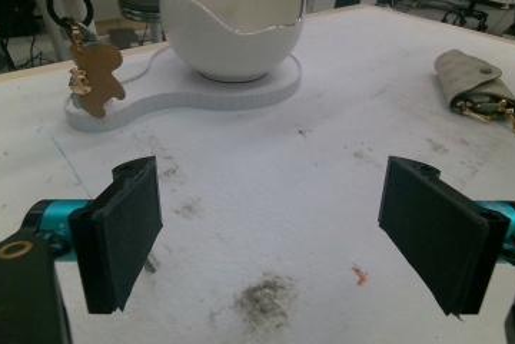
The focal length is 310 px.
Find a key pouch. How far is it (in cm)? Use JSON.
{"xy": [478, 80], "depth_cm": 30.4}
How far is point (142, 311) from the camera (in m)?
0.147
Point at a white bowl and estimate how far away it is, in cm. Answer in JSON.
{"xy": [232, 39], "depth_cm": 25.4}
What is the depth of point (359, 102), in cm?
32.1
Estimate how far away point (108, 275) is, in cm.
6.8
